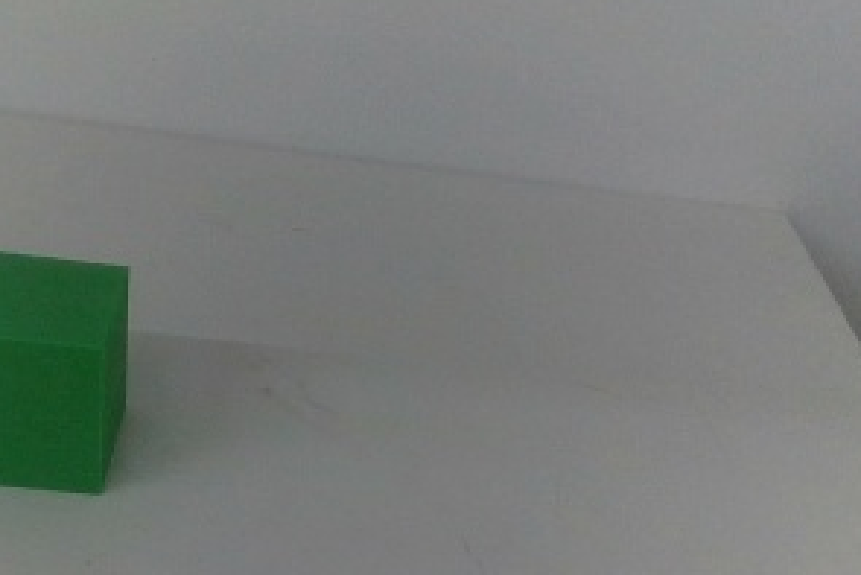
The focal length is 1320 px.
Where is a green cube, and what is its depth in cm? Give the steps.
Position in the image: (24, 319)
Edges: (8, 482), (31, 258)
Size in the image = sqrt((31 - 8)^2 + (482 - 258)^2) = 225 px
Physical size ≈ 6.6 cm
Depth = focal length * physical size / size in the image = 1320 * 6.6 / 225 = 38.7 cm
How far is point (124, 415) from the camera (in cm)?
42.0
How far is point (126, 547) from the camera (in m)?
0.36
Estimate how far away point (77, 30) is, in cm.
61.3
